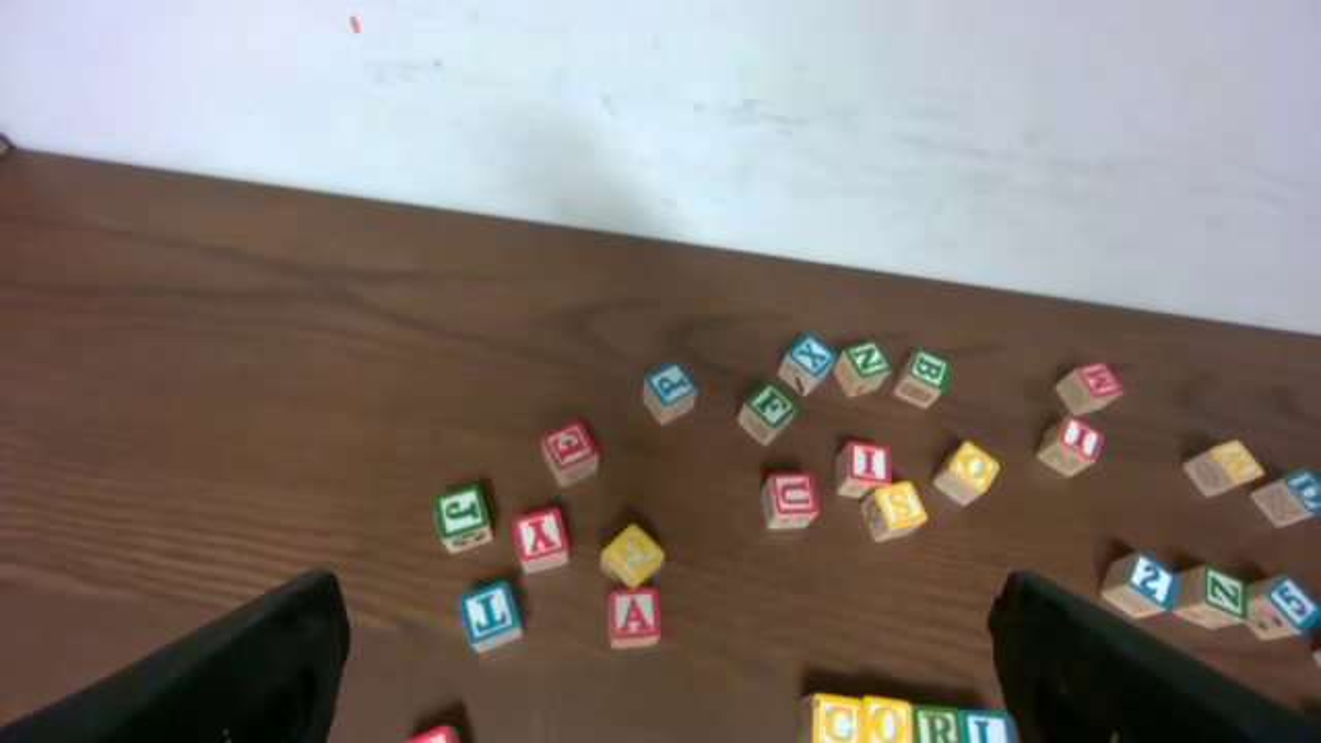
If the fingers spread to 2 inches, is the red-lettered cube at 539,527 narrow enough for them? yes
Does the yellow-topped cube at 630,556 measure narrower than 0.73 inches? no
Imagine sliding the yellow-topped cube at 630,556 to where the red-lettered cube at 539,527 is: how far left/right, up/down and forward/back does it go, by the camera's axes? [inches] left by 2.3, up by 0.7 and forward by 0.1
